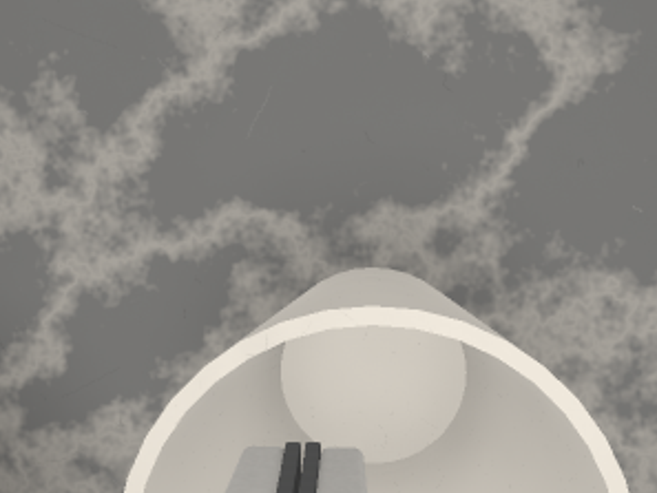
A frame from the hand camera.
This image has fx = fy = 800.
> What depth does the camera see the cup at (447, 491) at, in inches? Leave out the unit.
8.2
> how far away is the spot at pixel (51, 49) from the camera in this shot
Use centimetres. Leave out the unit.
22.5
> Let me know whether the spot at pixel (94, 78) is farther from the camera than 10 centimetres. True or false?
true
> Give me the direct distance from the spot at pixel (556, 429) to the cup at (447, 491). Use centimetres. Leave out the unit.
6.7
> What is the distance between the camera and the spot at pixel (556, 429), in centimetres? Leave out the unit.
14.8
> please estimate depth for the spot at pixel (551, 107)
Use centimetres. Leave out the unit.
22.0
